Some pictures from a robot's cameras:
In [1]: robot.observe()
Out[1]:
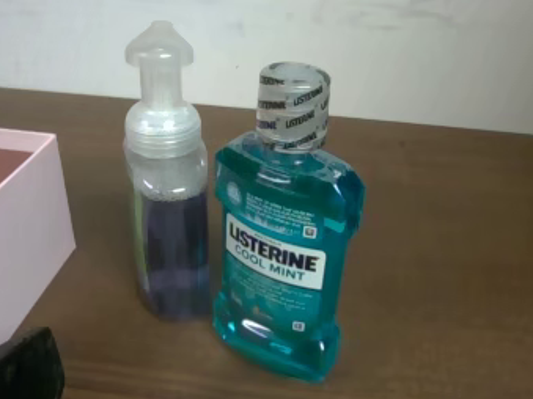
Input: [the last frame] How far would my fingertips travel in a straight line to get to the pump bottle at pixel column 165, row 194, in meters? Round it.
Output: 0.20
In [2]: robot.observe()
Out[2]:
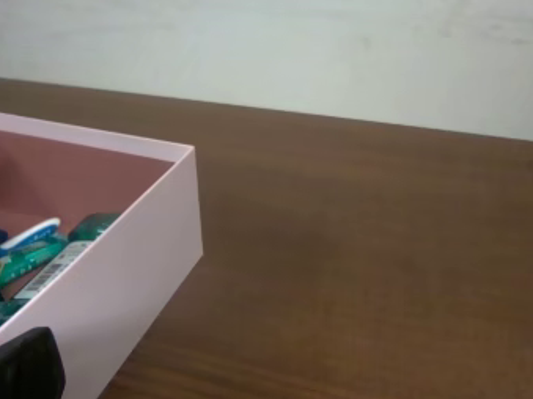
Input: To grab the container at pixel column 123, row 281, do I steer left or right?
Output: left
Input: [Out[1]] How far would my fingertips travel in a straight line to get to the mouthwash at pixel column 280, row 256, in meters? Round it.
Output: 0.15
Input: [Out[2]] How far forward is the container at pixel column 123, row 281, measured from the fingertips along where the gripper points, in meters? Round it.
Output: 0.16
